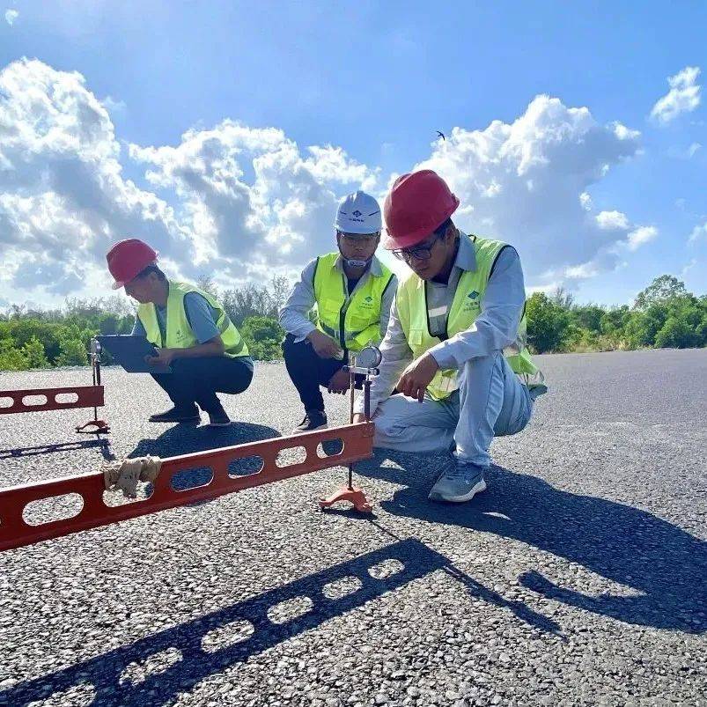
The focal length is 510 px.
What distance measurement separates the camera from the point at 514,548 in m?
2.08

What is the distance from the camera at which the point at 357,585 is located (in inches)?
69.6

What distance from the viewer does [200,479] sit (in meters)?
2.93

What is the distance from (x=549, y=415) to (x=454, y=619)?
4.25 meters

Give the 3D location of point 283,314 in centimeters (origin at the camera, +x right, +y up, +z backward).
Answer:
(-59, 33, -433)

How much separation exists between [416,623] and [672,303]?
47.5 metres

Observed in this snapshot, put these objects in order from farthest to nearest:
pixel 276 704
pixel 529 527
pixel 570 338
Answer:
pixel 570 338
pixel 529 527
pixel 276 704

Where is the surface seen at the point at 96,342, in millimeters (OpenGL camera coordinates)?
(-2034, 84, -4051)

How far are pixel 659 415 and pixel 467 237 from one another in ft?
12.5

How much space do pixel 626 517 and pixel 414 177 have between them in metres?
2.00

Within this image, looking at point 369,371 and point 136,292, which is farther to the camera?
point 136,292

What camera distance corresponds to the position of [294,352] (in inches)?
171

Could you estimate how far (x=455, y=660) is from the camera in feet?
4.46

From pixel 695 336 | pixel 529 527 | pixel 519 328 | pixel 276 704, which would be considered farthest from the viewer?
pixel 695 336

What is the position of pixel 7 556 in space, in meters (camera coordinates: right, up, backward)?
(-1.35, -0.79, -2.00)

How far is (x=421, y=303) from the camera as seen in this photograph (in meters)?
2.96

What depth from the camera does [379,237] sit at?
399 cm

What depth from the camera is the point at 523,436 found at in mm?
4320

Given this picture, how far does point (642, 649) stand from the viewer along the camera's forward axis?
1.42 metres

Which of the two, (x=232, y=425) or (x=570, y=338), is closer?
(x=232, y=425)

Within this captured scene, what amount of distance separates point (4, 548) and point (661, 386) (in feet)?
28.2

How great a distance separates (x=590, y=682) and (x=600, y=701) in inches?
2.3

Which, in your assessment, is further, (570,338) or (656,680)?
(570,338)
